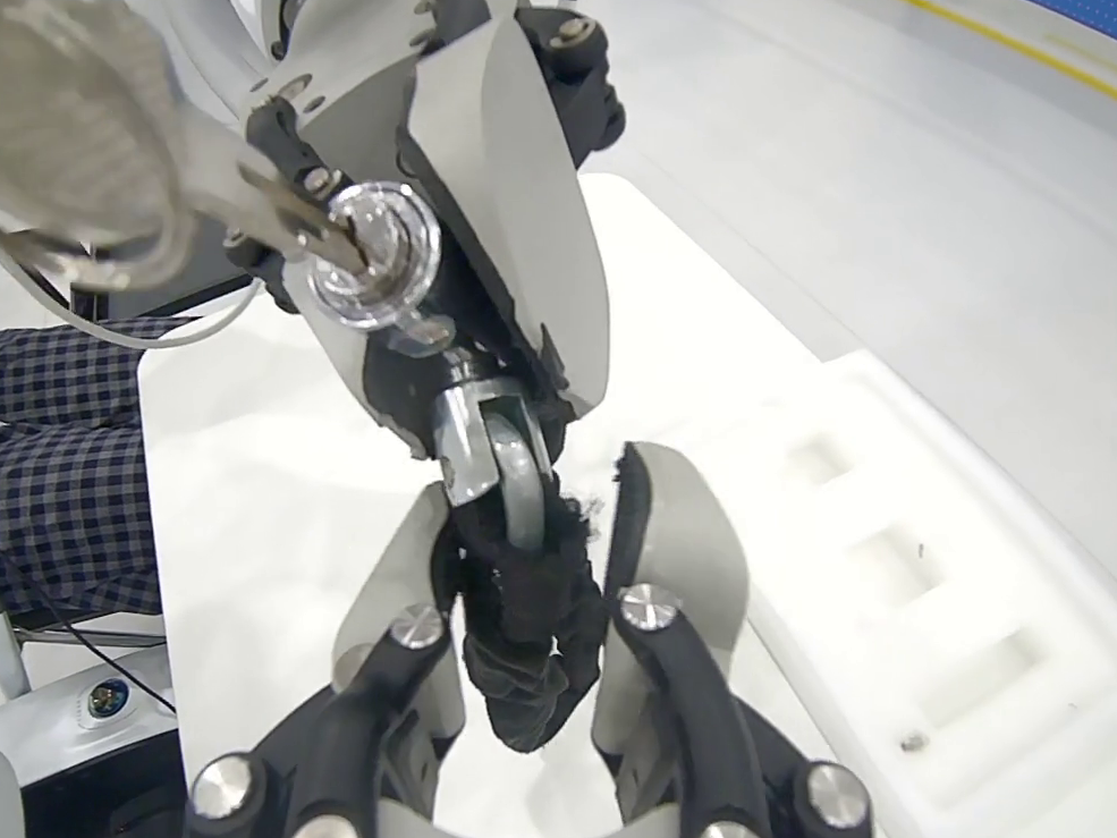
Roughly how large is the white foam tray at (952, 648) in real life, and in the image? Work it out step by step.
Real size ≈ 32.3 cm
Edge pixels: (794, 389), (1056, 794)
Apparent size = √((1056 - 794)² + (794 - 389)²) = 482 px
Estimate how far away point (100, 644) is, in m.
0.68
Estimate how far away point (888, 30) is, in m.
2.02
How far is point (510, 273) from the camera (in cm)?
8.5
